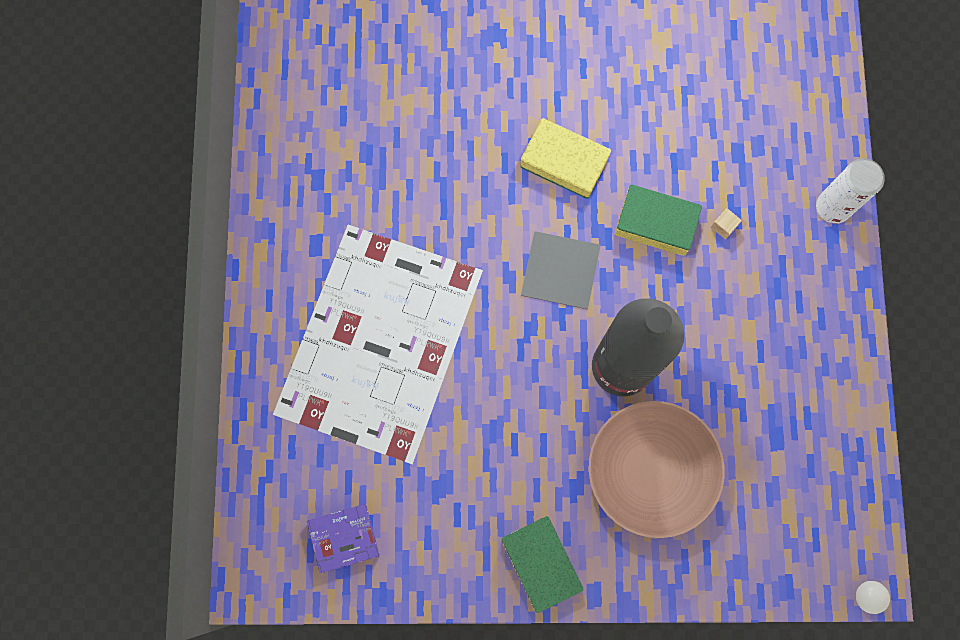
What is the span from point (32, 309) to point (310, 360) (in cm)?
125.4

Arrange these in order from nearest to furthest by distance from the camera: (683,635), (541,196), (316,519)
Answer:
(316,519)
(541,196)
(683,635)

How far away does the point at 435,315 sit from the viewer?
4.904 feet

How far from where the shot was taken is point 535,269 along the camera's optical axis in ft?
4.942

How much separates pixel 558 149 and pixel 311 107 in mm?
379

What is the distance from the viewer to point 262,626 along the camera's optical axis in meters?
2.284

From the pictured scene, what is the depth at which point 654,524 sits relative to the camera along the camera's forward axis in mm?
1408

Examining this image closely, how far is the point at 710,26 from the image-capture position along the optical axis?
5.214 ft

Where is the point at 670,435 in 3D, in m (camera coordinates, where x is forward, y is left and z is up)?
(1.449, -0.266, -0.161)

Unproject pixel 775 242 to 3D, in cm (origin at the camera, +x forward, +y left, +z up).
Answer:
(151.7, -43.2, 11.3)

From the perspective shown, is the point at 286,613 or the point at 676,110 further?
the point at 676,110

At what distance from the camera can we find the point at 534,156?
1.509m

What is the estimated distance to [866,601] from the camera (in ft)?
4.509

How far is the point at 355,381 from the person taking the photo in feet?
4.838

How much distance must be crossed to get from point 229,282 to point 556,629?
3.916 feet

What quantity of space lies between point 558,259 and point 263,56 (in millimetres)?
548
